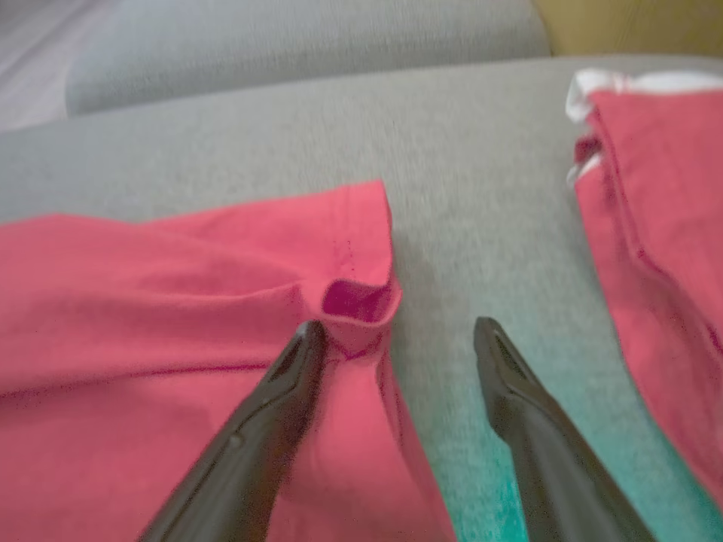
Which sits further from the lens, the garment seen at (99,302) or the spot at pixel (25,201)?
the spot at pixel (25,201)
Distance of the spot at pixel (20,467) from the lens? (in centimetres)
about 9.8 centimetres
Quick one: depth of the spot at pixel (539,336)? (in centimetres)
about 11.1 centimetres
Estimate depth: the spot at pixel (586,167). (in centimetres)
about 12.3 centimetres
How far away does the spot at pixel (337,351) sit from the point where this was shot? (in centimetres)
about 10.6 centimetres
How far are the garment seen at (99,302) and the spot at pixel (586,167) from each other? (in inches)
about 6.2 inches
